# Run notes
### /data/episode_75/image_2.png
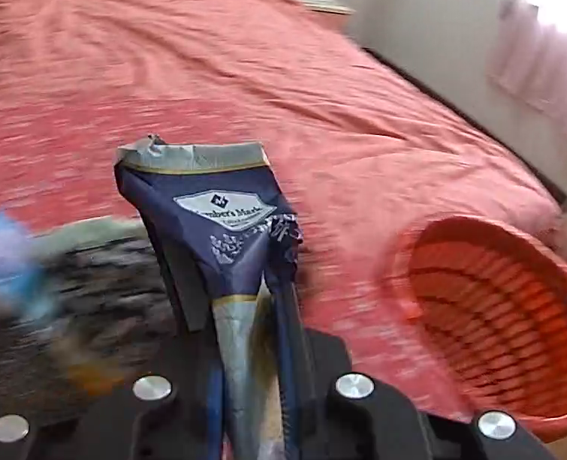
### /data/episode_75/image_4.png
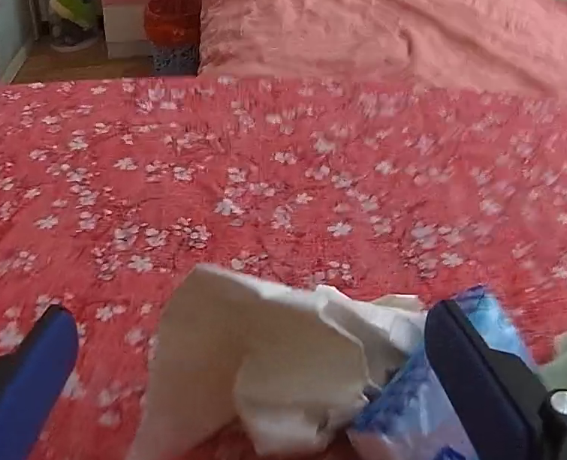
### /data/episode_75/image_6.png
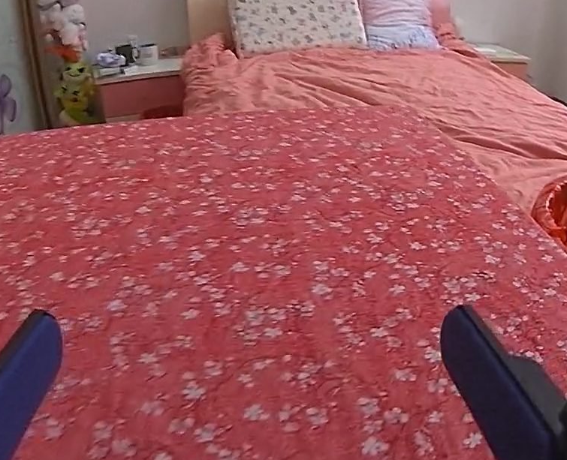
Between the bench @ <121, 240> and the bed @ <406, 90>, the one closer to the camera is the bench.
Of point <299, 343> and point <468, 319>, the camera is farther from point <299, 343>.
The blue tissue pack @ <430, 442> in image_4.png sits 126 mm from the camera.
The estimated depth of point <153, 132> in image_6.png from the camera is 596 mm.
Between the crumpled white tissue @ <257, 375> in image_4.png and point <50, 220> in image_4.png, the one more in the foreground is the crumpled white tissue @ <257, 375> in image_4.png.
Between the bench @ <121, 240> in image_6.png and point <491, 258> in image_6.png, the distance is 311 mm.
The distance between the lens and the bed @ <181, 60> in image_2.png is 1298 mm.
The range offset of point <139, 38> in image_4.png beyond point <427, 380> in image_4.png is 1562 mm.
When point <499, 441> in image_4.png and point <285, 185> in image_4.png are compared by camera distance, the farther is point <285, 185> in image_4.png.
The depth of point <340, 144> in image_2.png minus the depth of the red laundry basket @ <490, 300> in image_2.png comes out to 560 mm.
